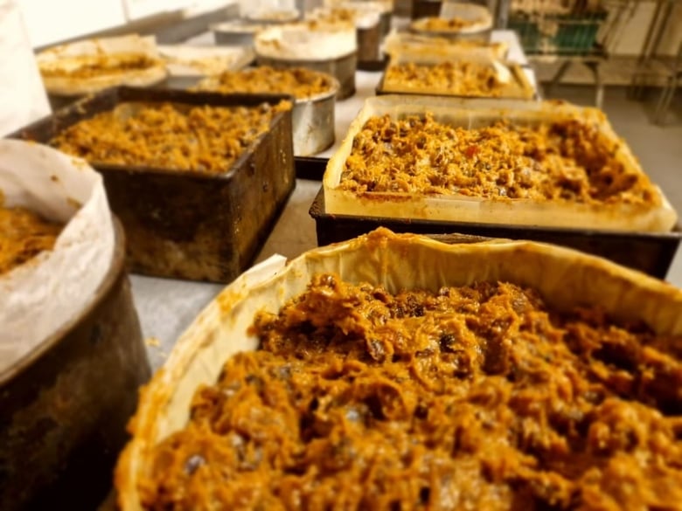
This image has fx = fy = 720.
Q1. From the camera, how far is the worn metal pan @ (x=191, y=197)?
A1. 25.3 inches

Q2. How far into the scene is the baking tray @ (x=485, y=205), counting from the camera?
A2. 20.7 inches

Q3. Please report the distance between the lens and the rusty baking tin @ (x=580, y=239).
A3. 20.5 inches

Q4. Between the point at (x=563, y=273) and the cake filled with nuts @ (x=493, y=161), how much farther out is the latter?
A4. 6.0 inches

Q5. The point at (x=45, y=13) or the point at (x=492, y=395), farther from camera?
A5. The point at (x=45, y=13)

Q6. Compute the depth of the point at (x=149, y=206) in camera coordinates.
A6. 26.0 inches

